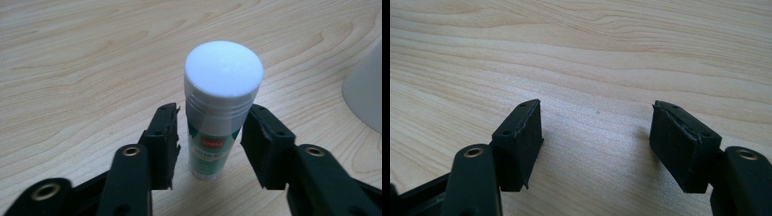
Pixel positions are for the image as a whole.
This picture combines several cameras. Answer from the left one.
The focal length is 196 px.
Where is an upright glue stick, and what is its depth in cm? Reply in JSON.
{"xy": [218, 108], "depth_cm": 6.2}
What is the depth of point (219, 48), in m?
0.07
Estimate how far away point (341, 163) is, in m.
0.14
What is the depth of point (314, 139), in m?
0.15
